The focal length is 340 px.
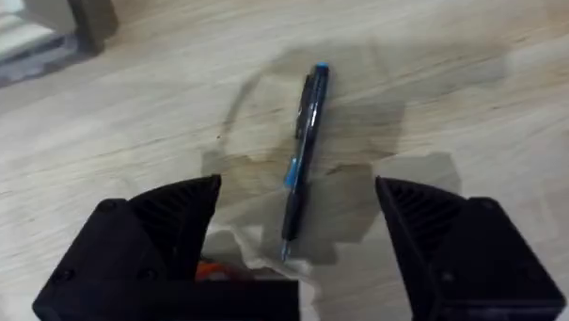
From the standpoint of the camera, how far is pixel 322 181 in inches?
10.01

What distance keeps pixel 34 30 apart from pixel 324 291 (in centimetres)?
26.2

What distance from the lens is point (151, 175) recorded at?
0.265 meters

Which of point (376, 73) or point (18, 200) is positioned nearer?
point (376, 73)

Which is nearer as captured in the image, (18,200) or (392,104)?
(392,104)

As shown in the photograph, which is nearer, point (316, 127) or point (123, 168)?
point (316, 127)

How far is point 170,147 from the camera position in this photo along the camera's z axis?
10.34 inches

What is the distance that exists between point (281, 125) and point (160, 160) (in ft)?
0.315

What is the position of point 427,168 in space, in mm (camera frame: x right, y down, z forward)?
(104, 6, 247)

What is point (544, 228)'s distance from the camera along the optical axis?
0.243 m

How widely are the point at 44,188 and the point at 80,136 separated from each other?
0.165 feet

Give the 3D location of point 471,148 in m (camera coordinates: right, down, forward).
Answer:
(0.135, -0.009, 0.244)

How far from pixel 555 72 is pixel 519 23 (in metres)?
0.043

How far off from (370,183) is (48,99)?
0.253 metres

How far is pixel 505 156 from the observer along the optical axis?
0.794 feet

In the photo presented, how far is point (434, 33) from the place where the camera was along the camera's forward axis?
24.1 cm

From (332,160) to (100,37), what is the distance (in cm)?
19.9

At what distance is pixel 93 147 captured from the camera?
0.268 meters

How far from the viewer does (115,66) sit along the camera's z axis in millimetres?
263

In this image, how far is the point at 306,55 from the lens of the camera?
0.820 ft

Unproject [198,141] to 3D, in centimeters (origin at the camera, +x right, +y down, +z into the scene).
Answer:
(-6.4, -1.4, 26.0)
